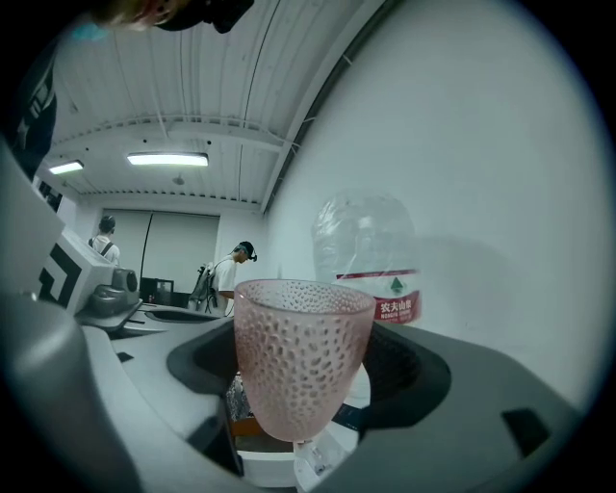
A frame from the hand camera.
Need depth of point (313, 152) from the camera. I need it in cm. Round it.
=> Somewhere near 119 cm.
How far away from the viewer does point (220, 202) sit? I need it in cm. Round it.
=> It's 282 cm away.
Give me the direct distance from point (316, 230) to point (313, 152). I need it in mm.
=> About 1170 mm, straight-line.
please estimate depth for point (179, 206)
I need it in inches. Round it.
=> Estimated at 98 in.
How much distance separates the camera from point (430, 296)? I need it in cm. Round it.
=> Estimated at 33 cm.
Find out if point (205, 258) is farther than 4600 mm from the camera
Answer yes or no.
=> No
